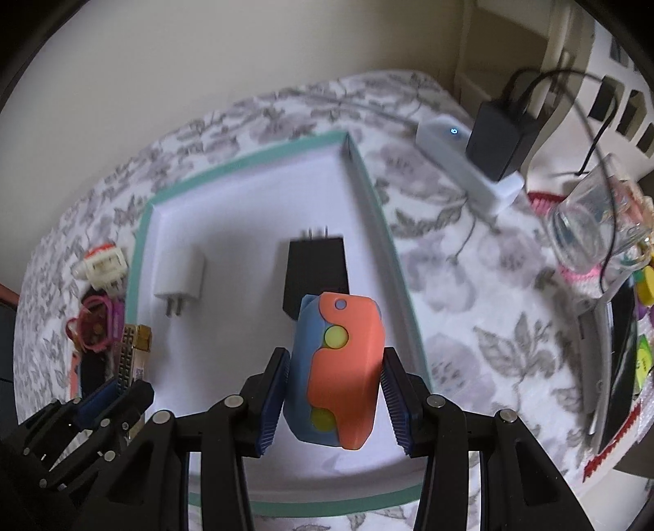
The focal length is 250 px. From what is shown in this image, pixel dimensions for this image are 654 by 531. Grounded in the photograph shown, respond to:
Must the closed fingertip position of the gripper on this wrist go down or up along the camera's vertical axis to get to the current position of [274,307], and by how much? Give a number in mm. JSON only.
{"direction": "up", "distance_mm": 22}

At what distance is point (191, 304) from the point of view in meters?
0.195

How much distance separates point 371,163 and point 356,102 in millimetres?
128

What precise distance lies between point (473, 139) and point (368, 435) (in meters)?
0.220

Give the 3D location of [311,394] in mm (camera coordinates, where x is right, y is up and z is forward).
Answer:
(-8, -45, 99)

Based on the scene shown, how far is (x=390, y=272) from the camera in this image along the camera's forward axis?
17.5 centimetres

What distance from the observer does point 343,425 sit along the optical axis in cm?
9.5

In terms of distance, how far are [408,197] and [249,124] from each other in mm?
237

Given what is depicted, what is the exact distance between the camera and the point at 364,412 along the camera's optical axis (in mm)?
96

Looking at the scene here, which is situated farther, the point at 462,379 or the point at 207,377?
the point at 207,377

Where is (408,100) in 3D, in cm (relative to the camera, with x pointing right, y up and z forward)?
(10.5, 25.4, 25.9)

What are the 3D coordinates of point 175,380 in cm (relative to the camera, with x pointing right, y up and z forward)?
(-13.3, -7.9, 17.5)

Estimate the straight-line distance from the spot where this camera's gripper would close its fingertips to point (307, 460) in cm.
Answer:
8.7

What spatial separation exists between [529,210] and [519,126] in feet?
0.365

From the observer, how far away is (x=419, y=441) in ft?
0.206

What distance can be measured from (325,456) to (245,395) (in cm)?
10.3

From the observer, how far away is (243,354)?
0.574 ft

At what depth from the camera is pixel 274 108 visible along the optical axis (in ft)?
0.924

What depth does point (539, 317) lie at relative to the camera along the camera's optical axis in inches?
6.06

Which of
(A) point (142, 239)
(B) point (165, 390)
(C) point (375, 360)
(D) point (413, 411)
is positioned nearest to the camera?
(D) point (413, 411)

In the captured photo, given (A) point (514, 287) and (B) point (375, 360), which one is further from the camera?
(A) point (514, 287)

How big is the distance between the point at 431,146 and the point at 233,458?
270 mm

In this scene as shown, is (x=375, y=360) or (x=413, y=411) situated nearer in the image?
(x=413, y=411)

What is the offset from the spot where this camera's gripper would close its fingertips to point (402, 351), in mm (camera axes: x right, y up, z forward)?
(46, -6, 32)

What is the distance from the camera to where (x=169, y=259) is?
0.595ft

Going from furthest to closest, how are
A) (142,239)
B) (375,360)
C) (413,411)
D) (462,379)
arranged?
(142,239) > (462,379) > (375,360) > (413,411)

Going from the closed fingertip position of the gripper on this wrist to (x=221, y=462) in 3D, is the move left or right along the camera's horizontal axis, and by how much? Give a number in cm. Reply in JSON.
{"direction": "left", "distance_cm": 2.9}
